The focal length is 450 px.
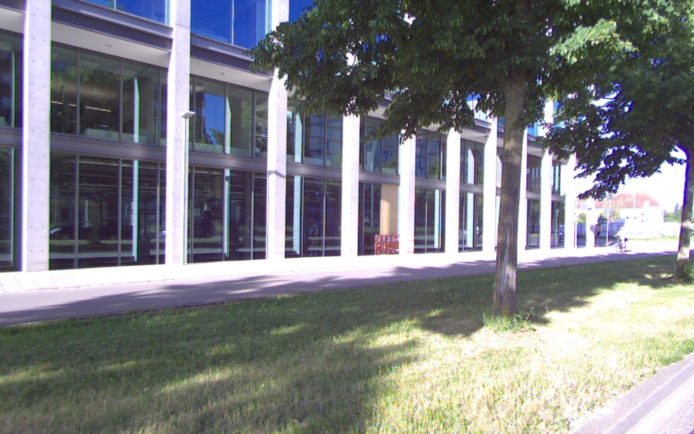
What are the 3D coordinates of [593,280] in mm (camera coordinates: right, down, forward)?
(6587, 1638, 12056)

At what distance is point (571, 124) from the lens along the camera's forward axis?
1383 cm

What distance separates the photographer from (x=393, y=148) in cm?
2585

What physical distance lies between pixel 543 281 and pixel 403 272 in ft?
12.7

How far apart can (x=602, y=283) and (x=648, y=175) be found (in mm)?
6424

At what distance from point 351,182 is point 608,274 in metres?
9.76

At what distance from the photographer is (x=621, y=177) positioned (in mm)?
14202

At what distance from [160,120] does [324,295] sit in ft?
32.3

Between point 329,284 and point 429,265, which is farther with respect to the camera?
point 429,265

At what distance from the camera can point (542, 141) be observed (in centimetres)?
1514

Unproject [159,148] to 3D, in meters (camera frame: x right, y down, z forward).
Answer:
(-6.48, -2.27, 15.28)

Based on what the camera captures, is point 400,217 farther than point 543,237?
No

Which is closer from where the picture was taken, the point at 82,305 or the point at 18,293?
the point at 82,305

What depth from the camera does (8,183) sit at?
12602mm

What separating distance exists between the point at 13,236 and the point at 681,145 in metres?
19.9

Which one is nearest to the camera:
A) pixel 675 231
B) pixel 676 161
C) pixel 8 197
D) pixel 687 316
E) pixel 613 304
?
pixel 687 316

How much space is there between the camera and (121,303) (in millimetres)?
7733

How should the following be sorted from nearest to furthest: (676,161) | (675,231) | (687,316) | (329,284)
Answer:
(687,316) → (329,284) → (676,161) → (675,231)

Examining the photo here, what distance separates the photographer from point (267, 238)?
1648 cm

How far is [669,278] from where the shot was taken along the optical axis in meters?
13.2

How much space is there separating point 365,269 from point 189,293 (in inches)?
245

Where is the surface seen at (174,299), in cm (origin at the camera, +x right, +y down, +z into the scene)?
(-326, 149, 833)

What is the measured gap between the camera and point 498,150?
32813 millimetres
